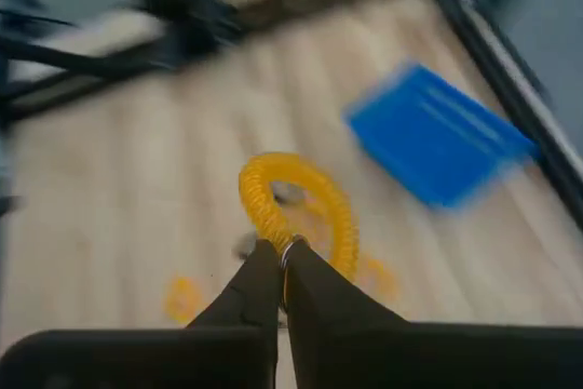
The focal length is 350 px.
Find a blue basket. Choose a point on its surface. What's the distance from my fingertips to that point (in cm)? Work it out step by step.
Where the fingertips would meet: pixel (277, 256), depth ~ 10.9 cm
Blue basket: pixel (443, 144), depth ~ 42.2 cm
Ahead = object depth - fingertip depth = 42.2 - 10.9 = 31.3 cm
Right of the fingertips ~ 23.1 cm
Down from the fingertips ~ -8.2 cm
Straight-line distance = sqrt(ahead**2 + right**2 + down**2) = sqrt(31.3**2 + 23.1**2 + (-8.2)**2) = 39.8 cm
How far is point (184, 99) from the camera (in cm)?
55.1
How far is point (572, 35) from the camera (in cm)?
117.9
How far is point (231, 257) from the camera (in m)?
0.438
